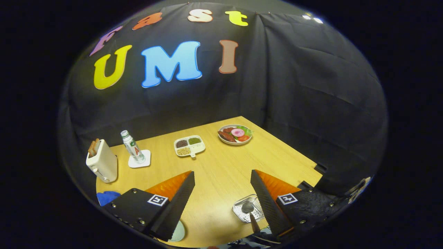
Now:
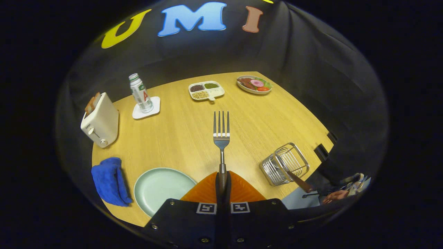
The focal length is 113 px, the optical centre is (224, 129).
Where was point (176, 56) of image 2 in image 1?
[162, 111]
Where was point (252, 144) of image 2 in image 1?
[226, 196]
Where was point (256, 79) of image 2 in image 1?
[238, 127]
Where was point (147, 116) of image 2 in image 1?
[140, 166]
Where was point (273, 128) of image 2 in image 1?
[249, 177]
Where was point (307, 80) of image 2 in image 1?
[289, 115]
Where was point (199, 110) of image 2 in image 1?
[183, 166]
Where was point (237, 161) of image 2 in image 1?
[212, 210]
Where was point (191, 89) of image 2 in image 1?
[177, 145]
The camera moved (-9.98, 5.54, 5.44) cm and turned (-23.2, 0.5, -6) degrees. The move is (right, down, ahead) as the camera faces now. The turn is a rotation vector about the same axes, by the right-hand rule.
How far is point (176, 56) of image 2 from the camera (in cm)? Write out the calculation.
In image 1: (162, 111)
Lens distortion: too large to triangulate
Depth by eye ≈ 44.4 cm
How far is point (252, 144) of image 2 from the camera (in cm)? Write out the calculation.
In image 1: (226, 196)
Lens distortion: too large to triangulate
Depth by eye ≈ 33.6 cm
